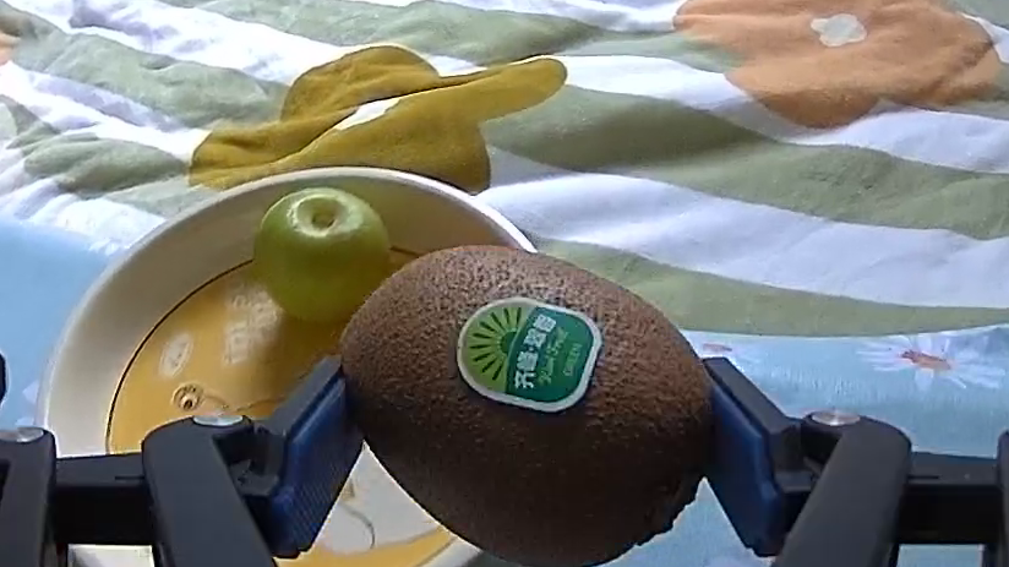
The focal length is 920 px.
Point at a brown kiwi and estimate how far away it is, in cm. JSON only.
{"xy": [571, 486], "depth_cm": 11.2}
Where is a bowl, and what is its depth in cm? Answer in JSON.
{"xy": [176, 332], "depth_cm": 35.7}
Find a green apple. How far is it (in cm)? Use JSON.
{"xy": [320, 243], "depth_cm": 33.1}
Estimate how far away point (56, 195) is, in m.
0.716
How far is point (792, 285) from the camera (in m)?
0.578
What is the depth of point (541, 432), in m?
0.113
